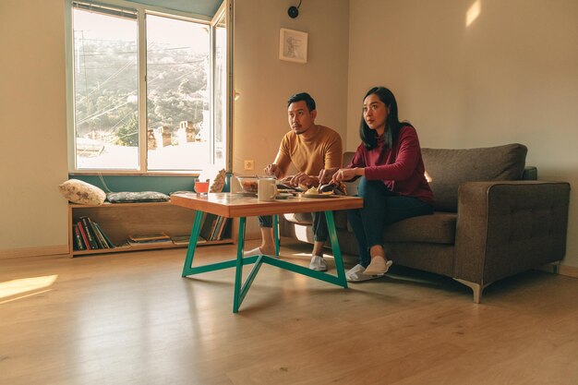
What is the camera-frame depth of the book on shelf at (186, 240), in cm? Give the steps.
Edges: (171, 240), (206, 240)
Real span across the line of sight ≈ 26.1 cm
Span in the image = 206 - 171 = 35 px
Focal length ≈ 410 px
Depth = focal length · real span / span in the image = 410 · 26.1 / 35 = 305.7 cm
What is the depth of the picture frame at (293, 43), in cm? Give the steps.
Edges: (293, 29), (293, 62)
Real span across the line of sight ≈ 28.1 cm
Span in the image = 62 - 29 = 33 px
Depth = focal length · real span / span in the image = 410 · 28.1 / 33 = 349.1 cm
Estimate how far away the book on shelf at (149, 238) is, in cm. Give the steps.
Edges: (128, 239), (170, 236)
Real span across the line of sight ≈ 30.6 cm
Span in the image = √((170 - 128)² + (239 - 236)²) = 42 px
Depth = focal length · real span / span in the image = 410 · 30.6 / 42 = 298.7 cm
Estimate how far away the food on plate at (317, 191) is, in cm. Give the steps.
Edges: (304, 192), (333, 192)
Real span across the line of sight ≈ 13.9 cm
Span in the image = 333 - 304 = 29 px
Depth = focal length · real span / span in the image = 410 · 13.9 / 29 = 196.5 cm
